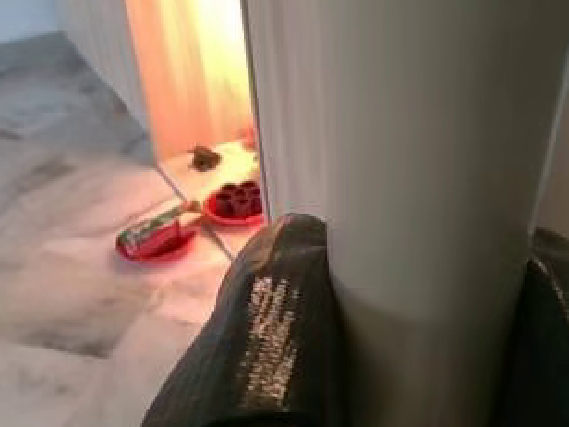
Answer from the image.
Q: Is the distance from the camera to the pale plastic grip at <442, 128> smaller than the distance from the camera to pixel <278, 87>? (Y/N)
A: Y
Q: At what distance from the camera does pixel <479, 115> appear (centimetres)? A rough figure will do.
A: 6 centimetres
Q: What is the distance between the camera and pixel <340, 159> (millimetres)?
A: 67 millimetres
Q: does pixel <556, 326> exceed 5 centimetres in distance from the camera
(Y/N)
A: Y
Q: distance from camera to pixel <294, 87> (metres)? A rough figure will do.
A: 0.99 metres
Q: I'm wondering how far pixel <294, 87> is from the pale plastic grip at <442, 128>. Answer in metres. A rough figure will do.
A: 0.94 metres
